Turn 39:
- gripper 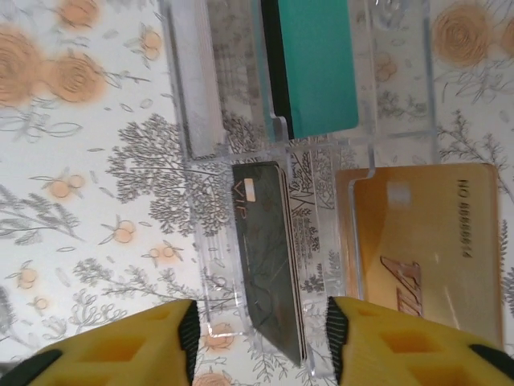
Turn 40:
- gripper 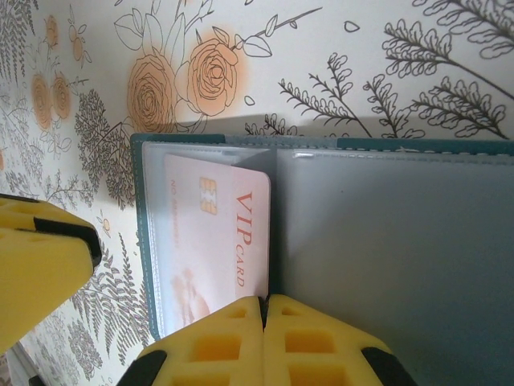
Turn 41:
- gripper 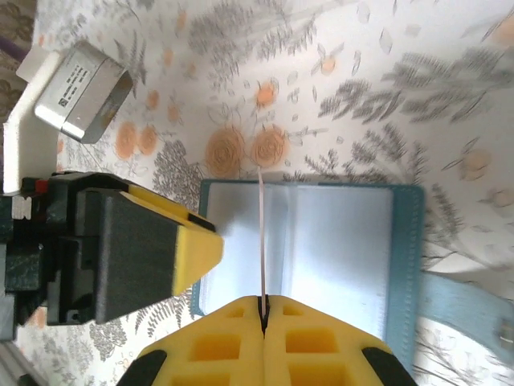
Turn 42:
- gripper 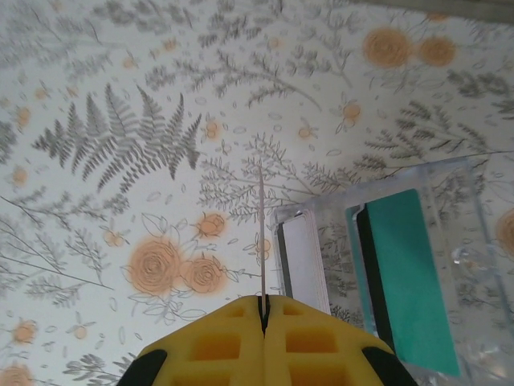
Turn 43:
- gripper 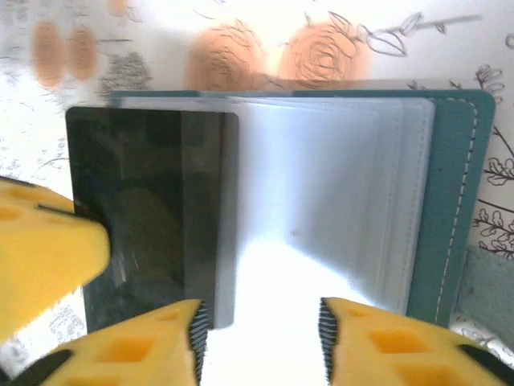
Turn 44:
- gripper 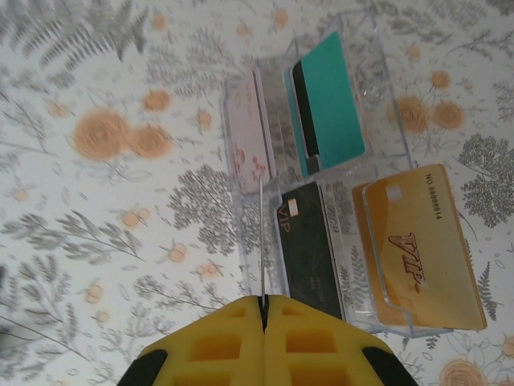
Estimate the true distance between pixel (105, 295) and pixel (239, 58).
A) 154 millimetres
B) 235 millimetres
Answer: B
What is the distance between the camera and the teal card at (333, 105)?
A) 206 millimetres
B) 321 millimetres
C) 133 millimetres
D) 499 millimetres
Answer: A
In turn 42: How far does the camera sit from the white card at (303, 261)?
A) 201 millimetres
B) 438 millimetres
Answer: A
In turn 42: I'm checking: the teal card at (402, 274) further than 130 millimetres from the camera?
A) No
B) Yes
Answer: B
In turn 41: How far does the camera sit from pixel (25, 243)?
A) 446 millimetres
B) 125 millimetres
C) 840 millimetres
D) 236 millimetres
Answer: B
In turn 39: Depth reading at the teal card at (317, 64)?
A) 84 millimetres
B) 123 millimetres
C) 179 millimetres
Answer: B
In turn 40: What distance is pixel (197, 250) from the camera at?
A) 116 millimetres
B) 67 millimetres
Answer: A
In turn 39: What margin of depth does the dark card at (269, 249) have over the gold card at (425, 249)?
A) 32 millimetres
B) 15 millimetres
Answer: A
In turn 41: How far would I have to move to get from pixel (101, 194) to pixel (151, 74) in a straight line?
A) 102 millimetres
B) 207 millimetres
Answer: B
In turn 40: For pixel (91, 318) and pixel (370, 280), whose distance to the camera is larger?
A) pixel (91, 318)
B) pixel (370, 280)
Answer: A
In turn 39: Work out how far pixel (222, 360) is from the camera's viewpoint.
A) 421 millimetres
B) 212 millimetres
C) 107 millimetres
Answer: B
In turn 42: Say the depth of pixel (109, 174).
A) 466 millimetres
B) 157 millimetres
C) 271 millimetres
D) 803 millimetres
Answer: C
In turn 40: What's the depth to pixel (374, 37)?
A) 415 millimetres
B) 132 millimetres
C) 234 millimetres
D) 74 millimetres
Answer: D
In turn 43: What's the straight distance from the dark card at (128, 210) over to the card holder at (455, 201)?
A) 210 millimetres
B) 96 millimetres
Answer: B
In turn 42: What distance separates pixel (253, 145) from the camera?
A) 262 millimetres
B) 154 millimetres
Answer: A
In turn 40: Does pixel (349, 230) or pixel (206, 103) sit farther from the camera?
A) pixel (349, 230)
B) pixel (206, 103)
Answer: B
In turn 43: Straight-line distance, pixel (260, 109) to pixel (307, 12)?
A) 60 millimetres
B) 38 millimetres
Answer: B
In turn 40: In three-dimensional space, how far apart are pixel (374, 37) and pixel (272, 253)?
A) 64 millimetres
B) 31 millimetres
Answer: A
